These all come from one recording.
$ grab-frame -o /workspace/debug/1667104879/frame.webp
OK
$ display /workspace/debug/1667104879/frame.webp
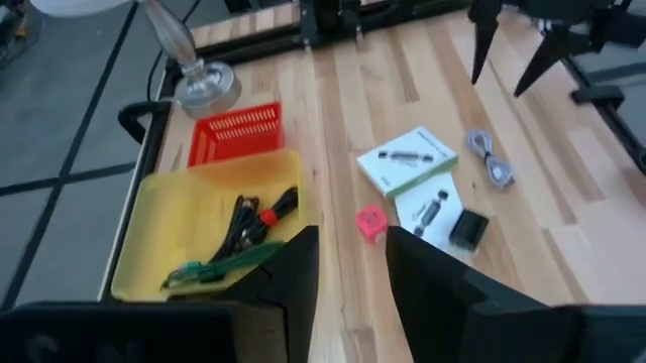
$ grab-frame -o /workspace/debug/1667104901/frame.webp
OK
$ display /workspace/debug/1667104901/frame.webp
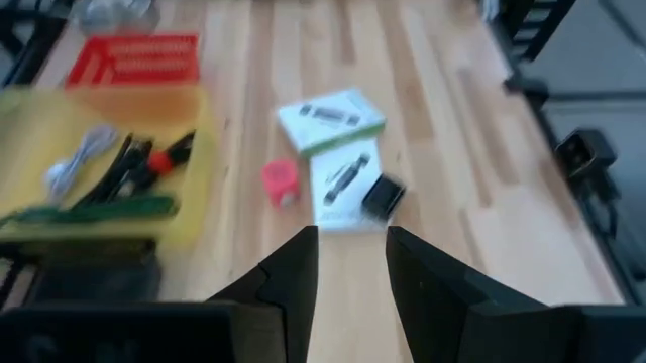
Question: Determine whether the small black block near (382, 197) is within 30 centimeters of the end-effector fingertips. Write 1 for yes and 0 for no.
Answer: 1

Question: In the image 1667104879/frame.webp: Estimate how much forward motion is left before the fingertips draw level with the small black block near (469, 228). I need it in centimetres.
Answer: 24 centimeters

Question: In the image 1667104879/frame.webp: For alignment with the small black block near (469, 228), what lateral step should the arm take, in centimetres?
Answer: 15 centimeters right

